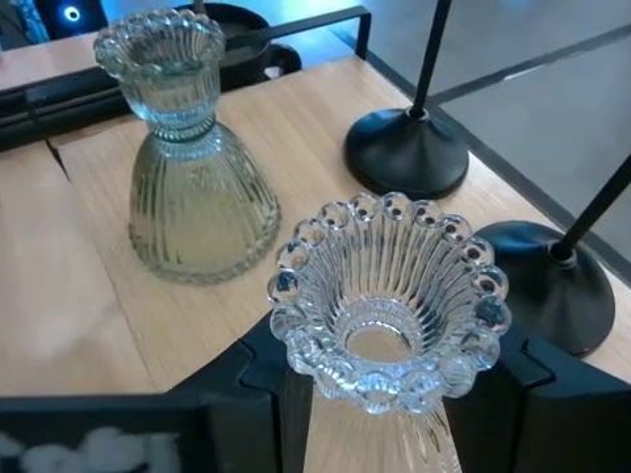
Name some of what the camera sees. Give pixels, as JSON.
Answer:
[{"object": "clear vase", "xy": [383, 301]}]

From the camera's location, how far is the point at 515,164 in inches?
65.80

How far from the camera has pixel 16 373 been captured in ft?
1.00

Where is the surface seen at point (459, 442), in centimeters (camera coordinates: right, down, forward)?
(2.9, 4.1, 8.5)

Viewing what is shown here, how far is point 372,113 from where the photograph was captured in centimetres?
24.1

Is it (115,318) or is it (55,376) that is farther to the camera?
(115,318)

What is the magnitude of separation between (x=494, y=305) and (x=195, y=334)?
0.428 ft

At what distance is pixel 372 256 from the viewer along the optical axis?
0.09m

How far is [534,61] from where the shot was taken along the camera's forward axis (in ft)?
7.15

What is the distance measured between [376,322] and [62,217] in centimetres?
37.5

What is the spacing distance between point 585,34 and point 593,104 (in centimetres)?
73.0

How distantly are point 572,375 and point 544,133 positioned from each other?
6.715ft

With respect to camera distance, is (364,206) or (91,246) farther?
(91,246)

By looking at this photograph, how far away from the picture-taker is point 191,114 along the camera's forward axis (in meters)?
0.15

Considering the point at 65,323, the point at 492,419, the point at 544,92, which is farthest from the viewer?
the point at 544,92

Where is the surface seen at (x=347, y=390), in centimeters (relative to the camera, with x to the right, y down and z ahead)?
(0.6, 2.7, 7.6)

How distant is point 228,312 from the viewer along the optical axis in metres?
0.18

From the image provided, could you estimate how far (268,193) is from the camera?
0.643ft
